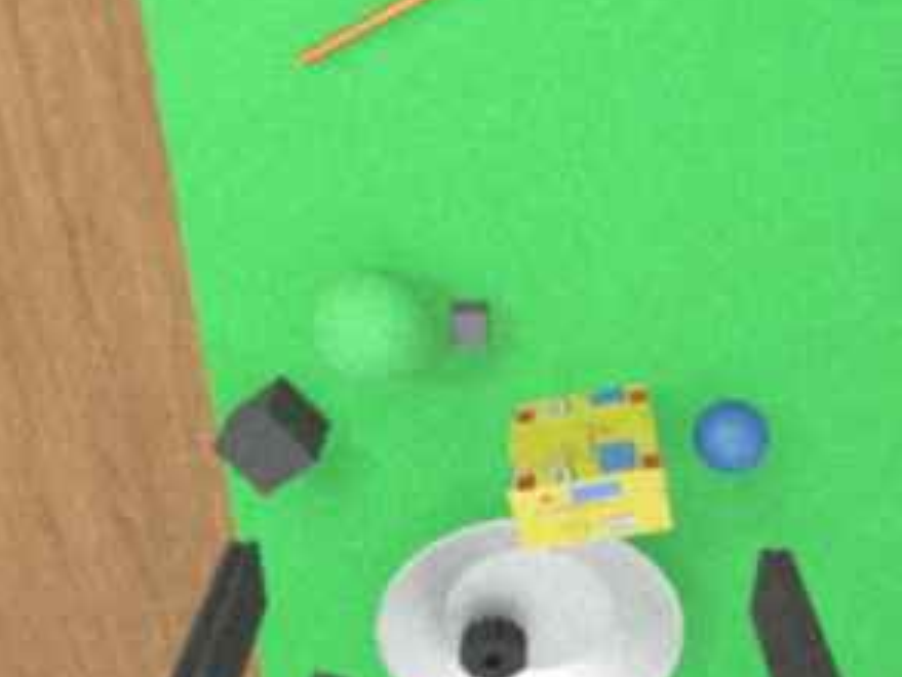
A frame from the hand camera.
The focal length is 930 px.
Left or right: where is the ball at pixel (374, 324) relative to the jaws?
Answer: left
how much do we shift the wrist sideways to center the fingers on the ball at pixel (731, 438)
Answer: right 110 millimeters
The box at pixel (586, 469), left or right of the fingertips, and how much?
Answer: right 34 millimeters
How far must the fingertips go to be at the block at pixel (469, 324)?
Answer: 314 millimeters
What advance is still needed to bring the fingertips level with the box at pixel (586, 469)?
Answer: 247 millimeters
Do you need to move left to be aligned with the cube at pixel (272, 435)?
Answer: yes
